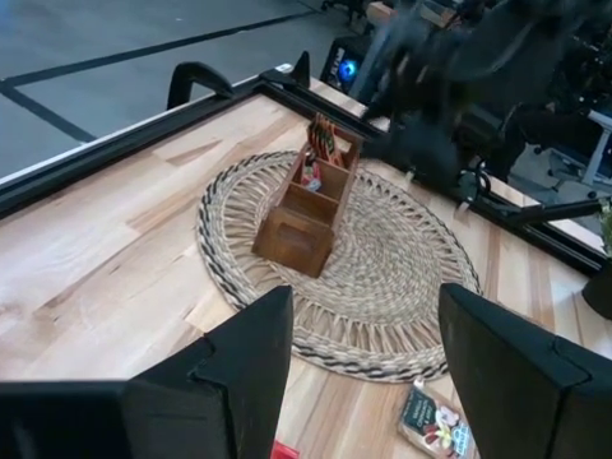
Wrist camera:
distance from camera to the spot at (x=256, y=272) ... 17.2 in
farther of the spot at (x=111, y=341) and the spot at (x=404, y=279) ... The spot at (x=404, y=279)
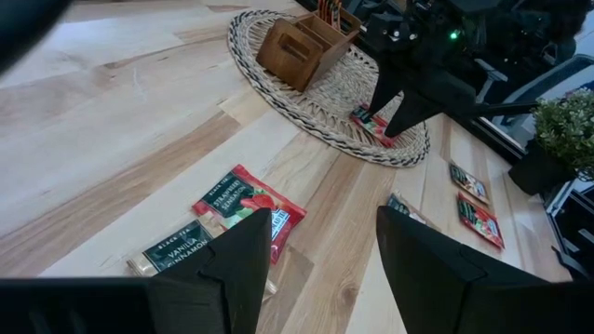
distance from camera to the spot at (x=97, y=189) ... 8.1 in
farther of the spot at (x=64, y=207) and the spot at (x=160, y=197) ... The spot at (x=160, y=197)
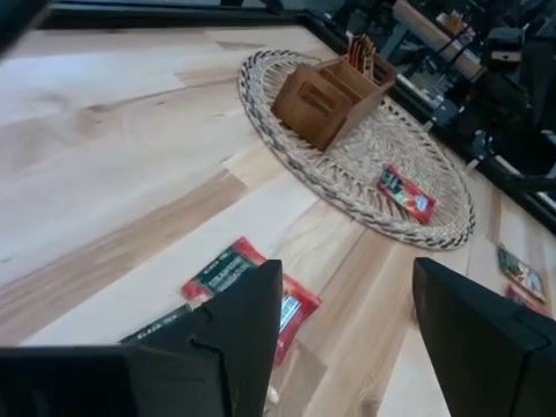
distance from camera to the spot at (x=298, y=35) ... 26.3 in
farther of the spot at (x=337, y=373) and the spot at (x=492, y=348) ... The spot at (x=337, y=373)
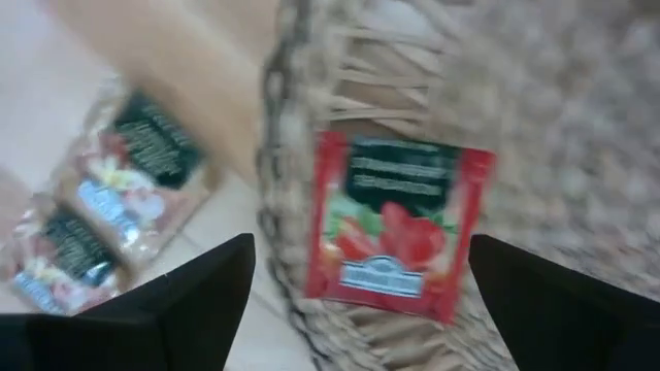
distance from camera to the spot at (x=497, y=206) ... 5.1 in
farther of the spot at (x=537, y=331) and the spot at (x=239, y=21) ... The spot at (x=239, y=21)
